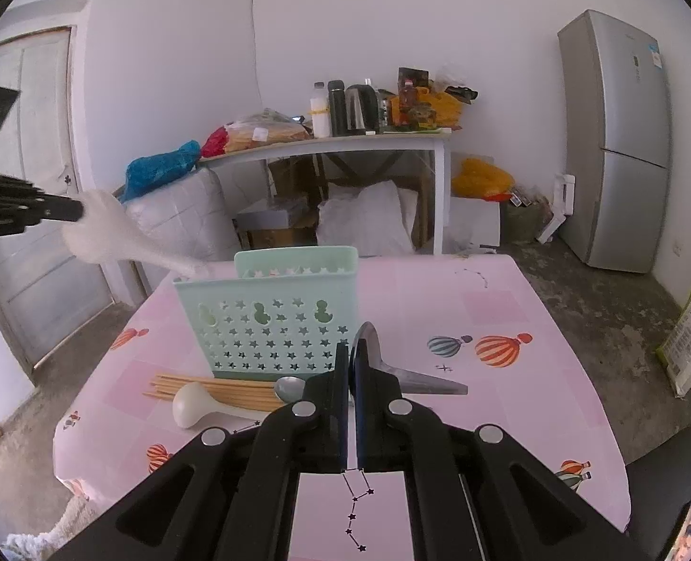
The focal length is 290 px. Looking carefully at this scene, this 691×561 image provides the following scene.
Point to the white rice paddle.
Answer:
(109, 242)

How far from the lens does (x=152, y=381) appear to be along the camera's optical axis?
0.318 m

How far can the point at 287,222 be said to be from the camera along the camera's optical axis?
1.384 meters

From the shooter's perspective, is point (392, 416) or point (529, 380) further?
point (529, 380)

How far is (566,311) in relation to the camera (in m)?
1.076

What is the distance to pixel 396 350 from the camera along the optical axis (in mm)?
361

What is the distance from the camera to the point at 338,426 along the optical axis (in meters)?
0.075

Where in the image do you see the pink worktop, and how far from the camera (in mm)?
(518, 394), 266 mm

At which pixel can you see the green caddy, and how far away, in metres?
(275, 318), 0.270 metres

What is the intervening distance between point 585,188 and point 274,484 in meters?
2.067

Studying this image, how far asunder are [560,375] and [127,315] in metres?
1.887

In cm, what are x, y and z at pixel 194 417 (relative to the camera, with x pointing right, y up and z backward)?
(-16.4, -14.9, -26.1)

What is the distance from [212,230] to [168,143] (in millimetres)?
1030

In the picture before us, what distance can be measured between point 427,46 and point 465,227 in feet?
4.523

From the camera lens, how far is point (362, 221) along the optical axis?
1537 millimetres

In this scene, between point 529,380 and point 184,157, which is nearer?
point 529,380

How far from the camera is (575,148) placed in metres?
1.354

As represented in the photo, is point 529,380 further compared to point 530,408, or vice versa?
point 529,380

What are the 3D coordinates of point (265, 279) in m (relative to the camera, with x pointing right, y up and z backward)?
(-0.070, 0.001, -0.250)

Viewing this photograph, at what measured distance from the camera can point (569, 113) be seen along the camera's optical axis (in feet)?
4.335
